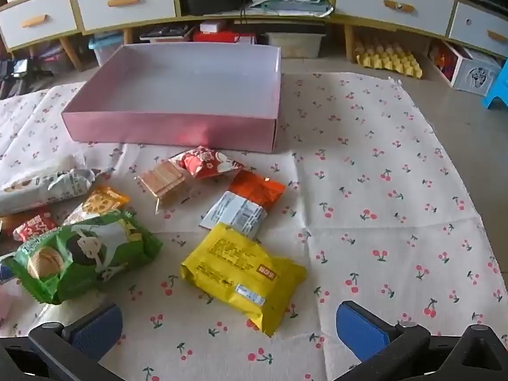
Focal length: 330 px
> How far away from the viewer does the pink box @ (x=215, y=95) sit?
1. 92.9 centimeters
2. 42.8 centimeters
2
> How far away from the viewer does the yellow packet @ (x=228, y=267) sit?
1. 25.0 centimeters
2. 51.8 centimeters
1
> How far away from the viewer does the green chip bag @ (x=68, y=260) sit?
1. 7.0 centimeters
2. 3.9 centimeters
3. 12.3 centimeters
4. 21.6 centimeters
4
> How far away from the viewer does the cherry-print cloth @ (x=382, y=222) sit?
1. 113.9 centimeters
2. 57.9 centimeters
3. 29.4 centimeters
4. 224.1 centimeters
3
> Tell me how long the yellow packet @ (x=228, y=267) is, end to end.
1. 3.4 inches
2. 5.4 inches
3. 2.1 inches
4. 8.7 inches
1
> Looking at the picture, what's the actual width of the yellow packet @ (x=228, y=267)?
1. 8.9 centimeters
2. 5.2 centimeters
2
